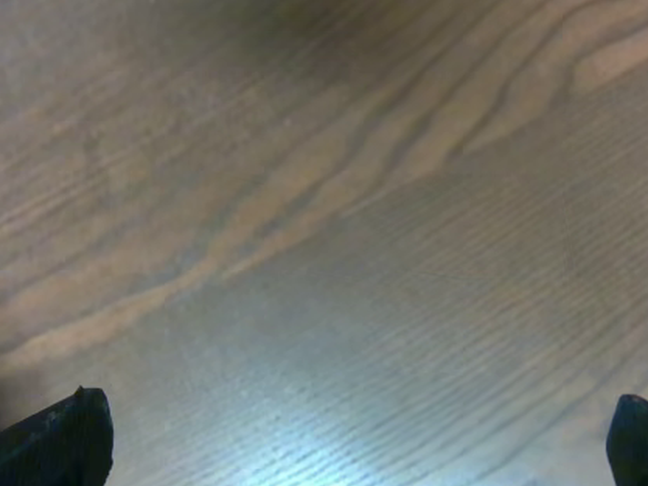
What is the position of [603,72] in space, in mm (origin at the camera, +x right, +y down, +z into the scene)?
(157, -96, 272)

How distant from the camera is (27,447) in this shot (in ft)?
0.257

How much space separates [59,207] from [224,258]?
0.095 metres

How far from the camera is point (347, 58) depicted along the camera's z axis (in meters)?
0.279

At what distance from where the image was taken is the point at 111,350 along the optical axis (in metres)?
0.287

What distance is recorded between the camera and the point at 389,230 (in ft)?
0.914

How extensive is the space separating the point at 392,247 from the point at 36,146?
204mm

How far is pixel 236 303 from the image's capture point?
0.283 metres

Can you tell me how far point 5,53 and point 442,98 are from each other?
24.2 cm

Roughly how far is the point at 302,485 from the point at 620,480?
0.745 feet

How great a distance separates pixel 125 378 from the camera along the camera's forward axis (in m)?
0.286

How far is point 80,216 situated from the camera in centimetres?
28.7

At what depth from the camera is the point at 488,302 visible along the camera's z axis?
0.905 ft

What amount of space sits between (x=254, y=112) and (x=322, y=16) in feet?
0.214

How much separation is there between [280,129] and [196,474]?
198 mm

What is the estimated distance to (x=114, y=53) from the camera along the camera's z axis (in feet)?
0.938

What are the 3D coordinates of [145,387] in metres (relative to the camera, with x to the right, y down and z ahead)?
(-0.099, 0.080, 0.286)

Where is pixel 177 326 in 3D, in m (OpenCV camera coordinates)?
(-0.080, 0.047, 0.285)
